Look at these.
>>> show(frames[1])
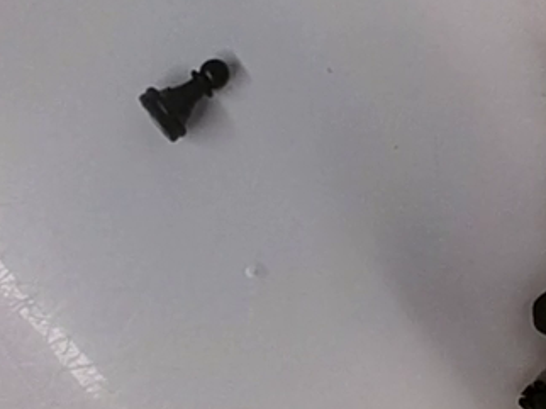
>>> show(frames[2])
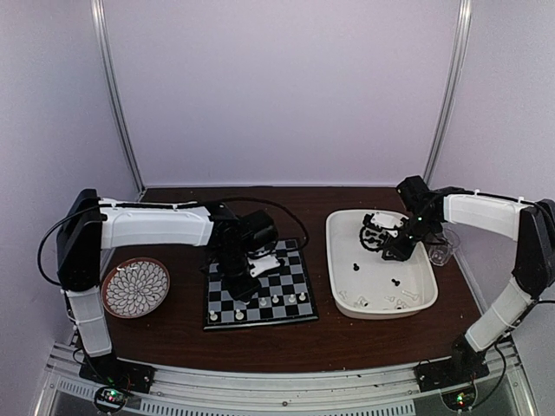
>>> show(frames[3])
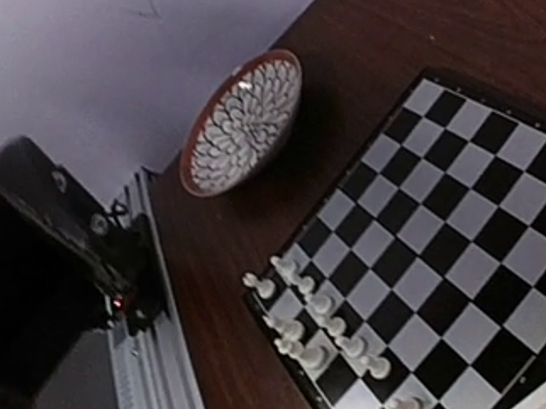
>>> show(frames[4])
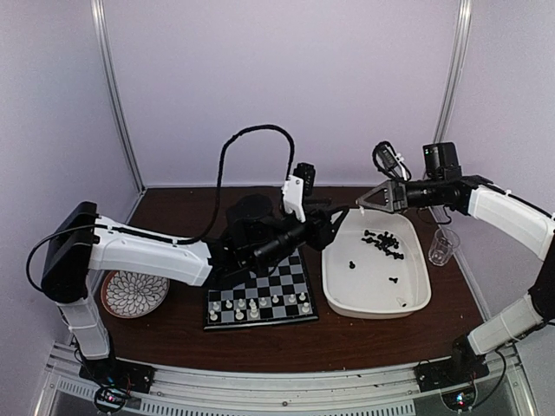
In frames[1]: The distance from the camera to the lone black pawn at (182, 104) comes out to 5.8 inches.
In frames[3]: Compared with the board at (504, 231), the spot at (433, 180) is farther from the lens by 2.7 inches.
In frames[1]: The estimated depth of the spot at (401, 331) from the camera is 6.5 inches.
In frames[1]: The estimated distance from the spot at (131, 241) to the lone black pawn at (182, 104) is 1.6 inches.
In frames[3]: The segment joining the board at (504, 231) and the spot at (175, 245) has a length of 17.8 inches.
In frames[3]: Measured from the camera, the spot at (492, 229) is 15.0 inches away.
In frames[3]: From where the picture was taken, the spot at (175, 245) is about 28.5 inches away.
